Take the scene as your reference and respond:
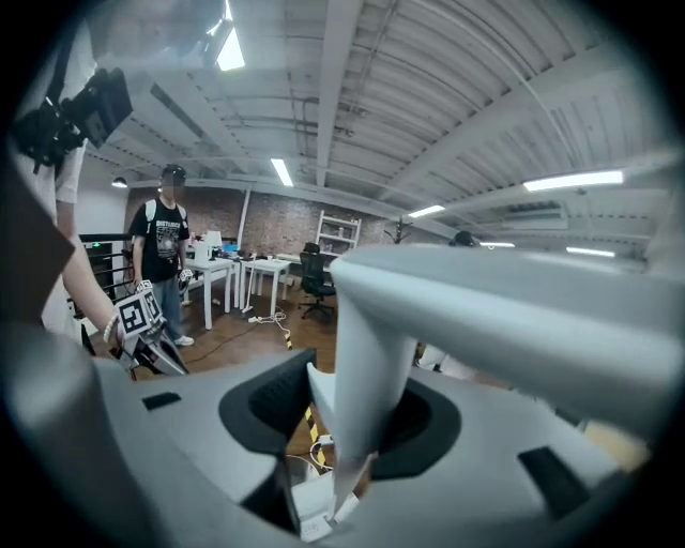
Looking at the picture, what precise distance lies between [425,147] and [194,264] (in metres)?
3.503

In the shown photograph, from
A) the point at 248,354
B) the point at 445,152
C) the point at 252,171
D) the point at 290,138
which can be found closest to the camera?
the point at 248,354

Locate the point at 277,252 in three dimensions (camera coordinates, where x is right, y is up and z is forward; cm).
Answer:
(-175.7, 58.5, 431.9)

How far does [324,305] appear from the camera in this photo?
283.2 centimetres

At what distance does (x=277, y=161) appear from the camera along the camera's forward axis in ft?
7.161

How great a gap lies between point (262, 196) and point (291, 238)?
147.6 centimetres

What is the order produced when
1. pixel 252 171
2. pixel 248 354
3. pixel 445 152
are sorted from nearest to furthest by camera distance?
pixel 248 354 → pixel 445 152 → pixel 252 171

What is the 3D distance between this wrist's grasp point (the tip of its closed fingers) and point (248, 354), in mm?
1736

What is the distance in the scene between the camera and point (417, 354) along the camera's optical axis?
1873 mm

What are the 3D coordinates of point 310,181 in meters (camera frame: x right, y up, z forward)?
(-0.777, 2.407, 3.865)

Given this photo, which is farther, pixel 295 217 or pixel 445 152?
pixel 295 217

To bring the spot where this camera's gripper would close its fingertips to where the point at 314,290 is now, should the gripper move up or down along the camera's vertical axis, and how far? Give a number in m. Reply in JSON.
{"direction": "down", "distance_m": 0.232}

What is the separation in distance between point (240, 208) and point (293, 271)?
2.408 meters

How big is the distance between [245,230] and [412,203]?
482.9 cm

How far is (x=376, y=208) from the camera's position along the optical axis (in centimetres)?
443.9

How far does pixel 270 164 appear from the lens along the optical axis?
10.815 ft

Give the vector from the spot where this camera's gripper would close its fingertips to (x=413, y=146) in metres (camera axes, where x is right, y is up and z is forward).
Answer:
(1.166, 2.066, 1.929)

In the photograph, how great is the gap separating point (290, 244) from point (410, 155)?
3533 millimetres

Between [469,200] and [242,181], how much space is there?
5.840 m

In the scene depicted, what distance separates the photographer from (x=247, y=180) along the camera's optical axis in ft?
12.351

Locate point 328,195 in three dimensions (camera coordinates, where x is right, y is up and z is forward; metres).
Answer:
(-0.350, 2.179, 4.251)

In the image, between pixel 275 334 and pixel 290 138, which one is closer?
pixel 275 334

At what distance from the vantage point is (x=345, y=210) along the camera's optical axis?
173.43 inches

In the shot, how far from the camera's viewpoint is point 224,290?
8.926ft

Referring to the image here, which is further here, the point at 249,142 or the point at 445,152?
the point at 249,142

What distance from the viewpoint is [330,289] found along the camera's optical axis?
2.602 meters

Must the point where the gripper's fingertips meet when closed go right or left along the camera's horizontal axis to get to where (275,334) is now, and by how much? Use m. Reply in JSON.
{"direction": "left", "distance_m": 0.792}
